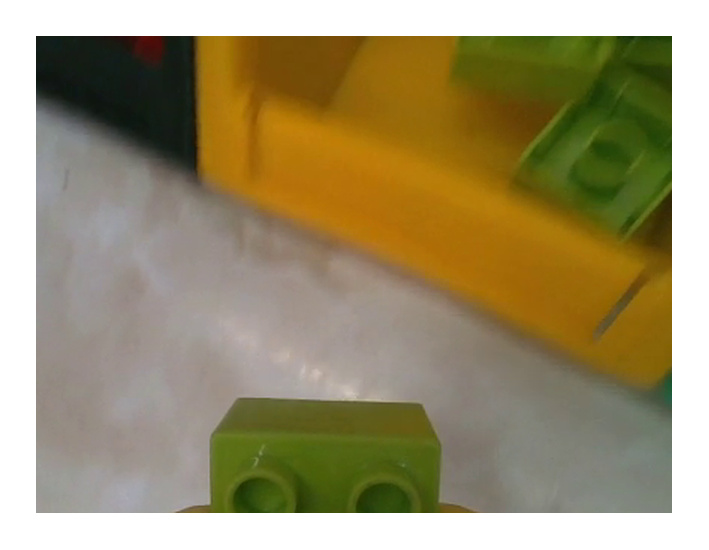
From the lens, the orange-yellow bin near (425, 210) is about 134 millimeters away.
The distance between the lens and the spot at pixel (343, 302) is 174 millimeters.
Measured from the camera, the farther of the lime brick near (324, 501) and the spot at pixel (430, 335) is the spot at pixel (430, 335).
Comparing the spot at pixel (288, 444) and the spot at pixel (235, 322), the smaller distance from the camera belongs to the spot at pixel (288, 444).
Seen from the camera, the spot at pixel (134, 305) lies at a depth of 184 millimeters.
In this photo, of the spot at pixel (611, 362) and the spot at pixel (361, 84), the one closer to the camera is the spot at pixel (611, 362).
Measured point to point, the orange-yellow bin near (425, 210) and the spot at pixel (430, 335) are 47 millimeters apart.
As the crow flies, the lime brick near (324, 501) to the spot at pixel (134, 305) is 128 millimeters.
